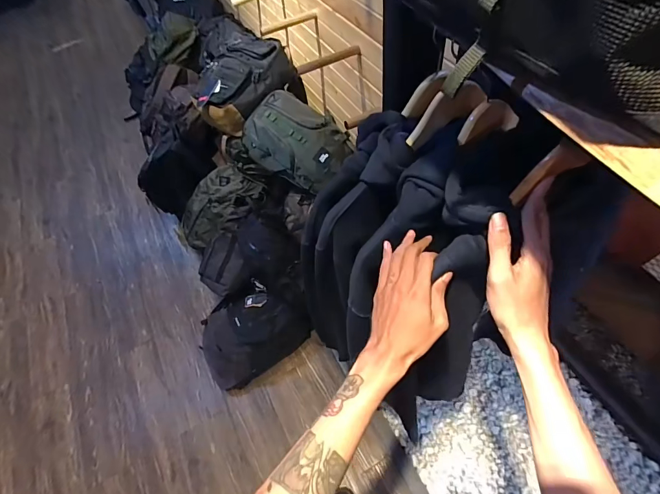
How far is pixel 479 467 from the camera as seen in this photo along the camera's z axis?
117.4 centimetres

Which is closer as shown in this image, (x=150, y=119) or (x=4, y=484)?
(x=4, y=484)

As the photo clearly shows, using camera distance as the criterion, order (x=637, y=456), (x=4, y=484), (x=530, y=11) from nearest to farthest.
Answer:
(x=530, y=11) < (x=637, y=456) < (x=4, y=484)

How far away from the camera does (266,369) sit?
57.90 inches

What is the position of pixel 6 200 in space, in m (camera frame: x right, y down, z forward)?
(-1.766, -0.256, 1.981)

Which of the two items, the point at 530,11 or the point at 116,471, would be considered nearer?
the point at 530,11

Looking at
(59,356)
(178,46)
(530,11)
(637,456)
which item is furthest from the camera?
(178,46)

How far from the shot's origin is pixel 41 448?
4.704 ft

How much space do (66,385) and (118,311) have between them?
35.2 cm

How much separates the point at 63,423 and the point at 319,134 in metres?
1.548

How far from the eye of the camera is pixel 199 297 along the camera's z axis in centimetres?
169.0

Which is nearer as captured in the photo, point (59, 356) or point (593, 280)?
point (593, 280)

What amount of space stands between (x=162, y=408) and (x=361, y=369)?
4.598ft

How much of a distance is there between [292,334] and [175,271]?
0.727 metres

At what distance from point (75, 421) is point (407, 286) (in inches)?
66.14

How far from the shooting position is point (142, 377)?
153.7cm

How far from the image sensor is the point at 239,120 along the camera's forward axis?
57.38 inches

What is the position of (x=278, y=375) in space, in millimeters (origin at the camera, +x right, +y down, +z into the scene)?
(-209, 523, 1479)

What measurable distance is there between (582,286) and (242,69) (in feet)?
5.077

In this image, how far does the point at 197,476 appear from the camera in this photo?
133.0 centimetres

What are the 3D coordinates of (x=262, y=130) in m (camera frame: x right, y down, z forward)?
(-0.252, -0.433, 1.354)

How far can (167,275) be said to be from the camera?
5.818ft

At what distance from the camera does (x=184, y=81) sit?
2.000m
